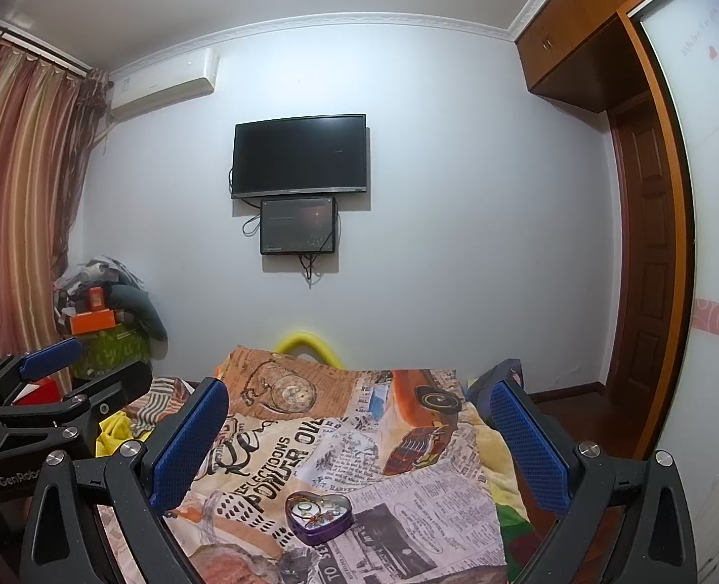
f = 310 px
- From the camera's point of view, is the surface at (240, 472) or the surface at (555, 168) farther away?
- The surface at (555, 168)
- Give me the range from the camera to the surface at (566, 331). (in m)
- 1.67 m
- How far from the camera would you say the surface at (234, 232) is, in m?
- 1.61 m
- Camera-to-surface at (211, 66) range, in m?
- 1.39 m
- What's the distance to the surface at (429, 95) from the camera position, in m?
- 1.50 m
- How much distance separates the camera from the surface at (333, 71), in m?
- 1.49 m
- Any idea how far the surface at (566, 331) is from the surface at (555, 168), in m?
- 1.03 m
